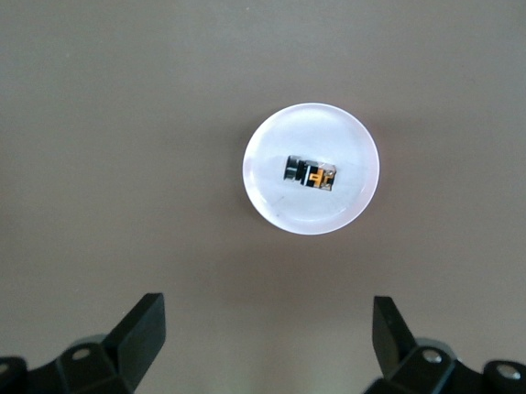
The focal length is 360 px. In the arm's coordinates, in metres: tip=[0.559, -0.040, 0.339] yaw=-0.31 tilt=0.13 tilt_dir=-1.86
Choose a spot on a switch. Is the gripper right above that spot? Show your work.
Switch: at (310, 174)
Where the gripper would land: (284, 159)
Gap right in the picture ≈ 0.034 m
Gap up in the picture ≈ -0.015 m
Picture right, in the arm's axes = (cos(yaw), sin(yaw)) = (cos(-0.31), sin(-0.31)) = (0.952, -0.305)
Picture up, in the arm's axes = (-sin(yaw), cos(yaw)) = (0.305, 0.952)
Move = gap right × picture right + gap up × picture up = 0.034 × (0.952, -0.305) + (-0.015) × (0.305, 0.952) = (0.028, -0.025) m
New position = tip + move = (0.559, -0.040) + (0.028, -0.025) = (0.587, -0.065) m
Distance to move = √(0.028² + (-0.025)²) = 0.038 m
Lined up (within 0.02 m)? 0.038 ≥ 0.02, so no
